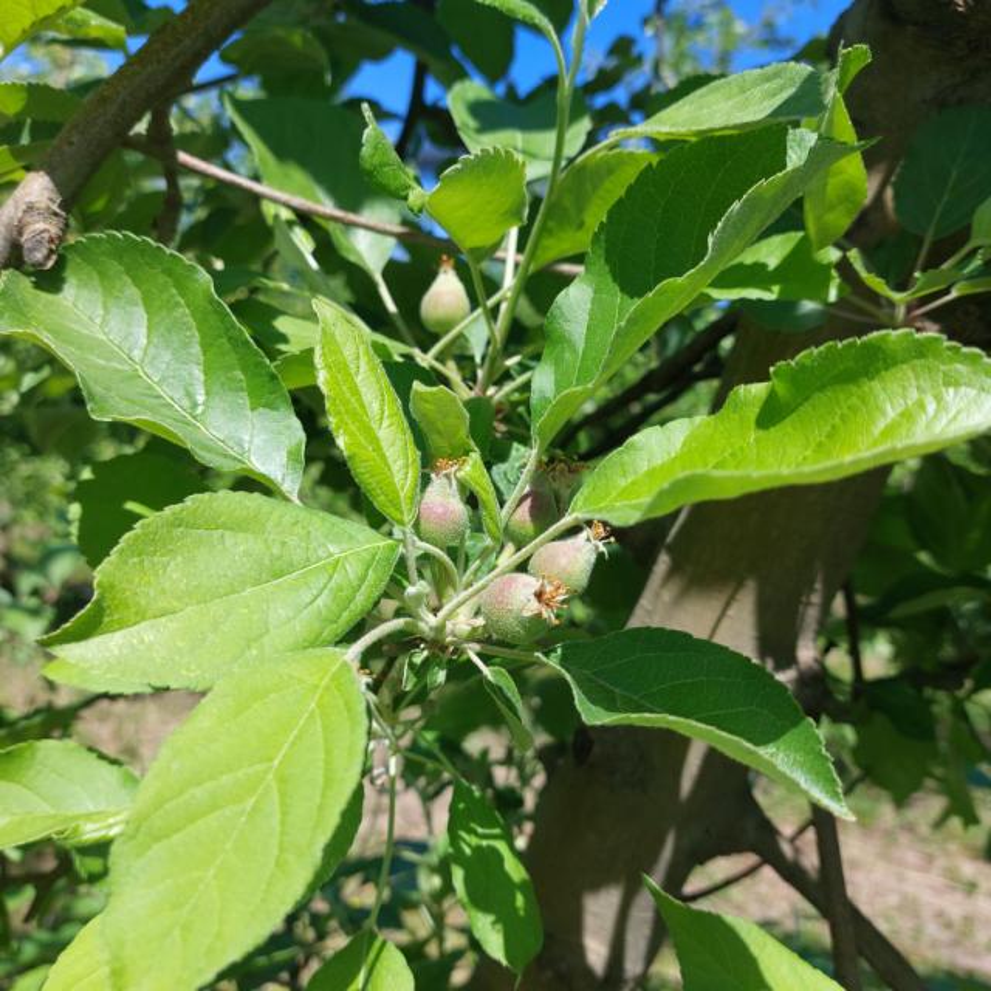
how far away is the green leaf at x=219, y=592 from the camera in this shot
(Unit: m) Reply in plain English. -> The camera sees the green leaf at x=219, y=592 at a depth of 0.295 m.
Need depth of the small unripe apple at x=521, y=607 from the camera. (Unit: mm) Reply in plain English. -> The distance between the lens and the small unripe apple at x=521, y=607 is 312 mm.
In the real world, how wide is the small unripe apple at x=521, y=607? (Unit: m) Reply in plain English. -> The small unripe apple at x=521, y=607 is roughly 0.014 m across.
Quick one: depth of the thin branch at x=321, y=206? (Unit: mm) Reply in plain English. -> The camera is separated from the thin branch at x=321, y=206 by 438 mm.
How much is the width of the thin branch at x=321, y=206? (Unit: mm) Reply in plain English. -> The breadth of the thin branch at x=321, y=206 is about 4 mm.
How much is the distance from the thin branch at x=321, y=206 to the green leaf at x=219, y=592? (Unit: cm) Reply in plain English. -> Taking depth into account, the thin branch at x=321, y=206 and the green leaf at x=219, y=592 are 17.2 cm apart.
